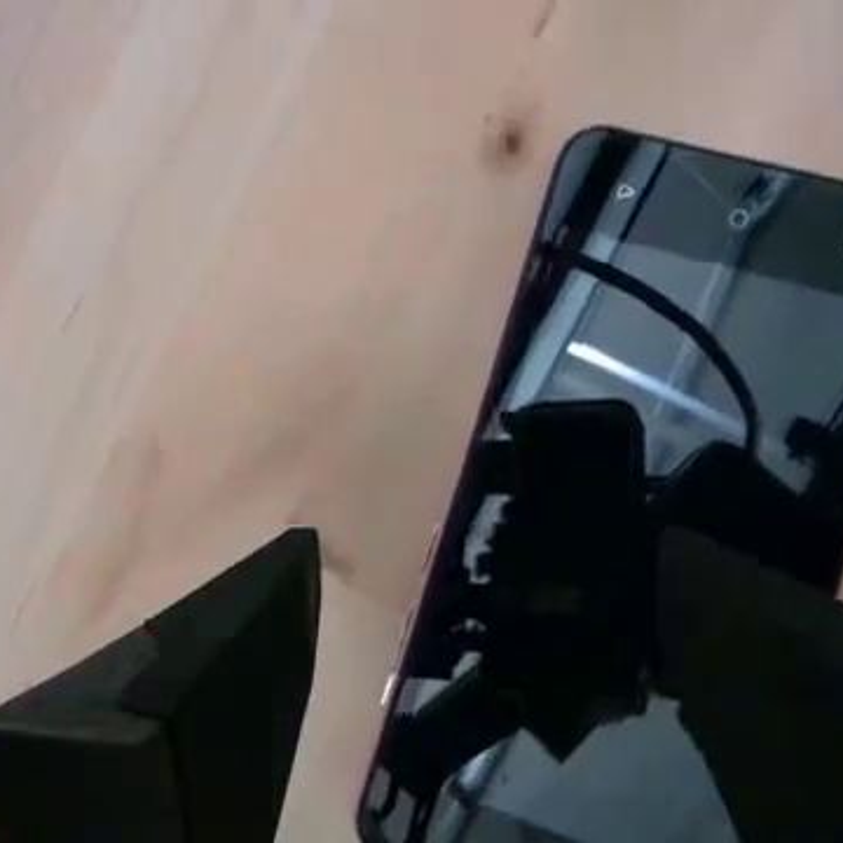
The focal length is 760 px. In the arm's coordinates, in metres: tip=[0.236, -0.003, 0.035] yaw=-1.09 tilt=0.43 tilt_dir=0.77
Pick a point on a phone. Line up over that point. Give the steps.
Phone: at (727, 279)
Where the gripper would land: (506, 538)
Offset right in the picture ≈ 0.042 m
Offset up in the picture ≈ 0.049 m
Picture right, in the arm's axes = (cos(yaw), sin(yaw)) = (cos(-1.09), sin(-1.09)) = (0.462, -0.887)
Picture up, in the arm's axes = (-sin(yaw), cos(yaw)) = (0.887, 0.462)
Move = offset right × picture right + offset up × picture up = 0.042 × (0.462, -0.887) + 0.049 × (0.887, 0.462) = (0.063, -0.015) m
Goal = tip + move = (0.236, -0.003) + (0.063, -0.015) = (0.299, -0.018) m
Distance to move = √(0.063² + (-0.015)²) = 0.065 m
Lined up already (within 0.02 m)? 0.065 ≥ 0.02, so no
